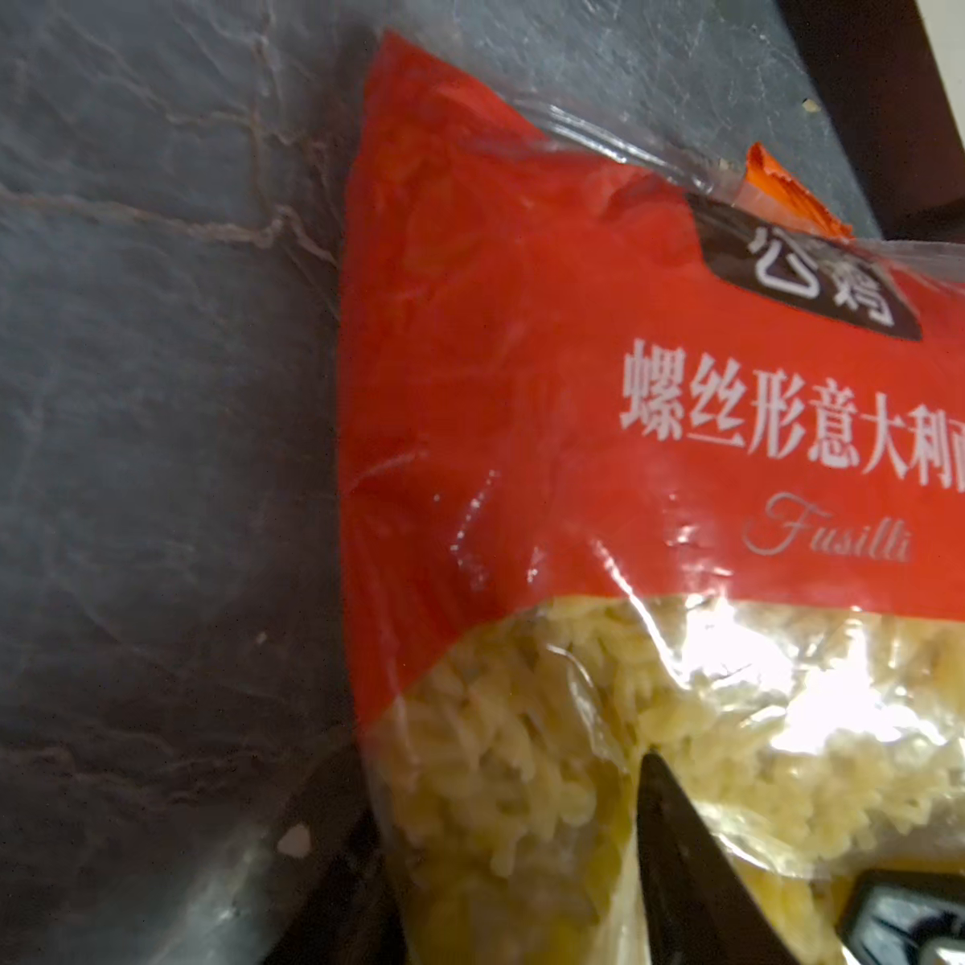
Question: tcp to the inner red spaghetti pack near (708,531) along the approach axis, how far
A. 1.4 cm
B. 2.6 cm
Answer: A.

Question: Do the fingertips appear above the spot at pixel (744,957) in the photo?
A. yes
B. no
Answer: A.

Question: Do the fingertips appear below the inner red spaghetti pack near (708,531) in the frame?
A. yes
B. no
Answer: A.

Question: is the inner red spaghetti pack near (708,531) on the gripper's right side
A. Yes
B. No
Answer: A.

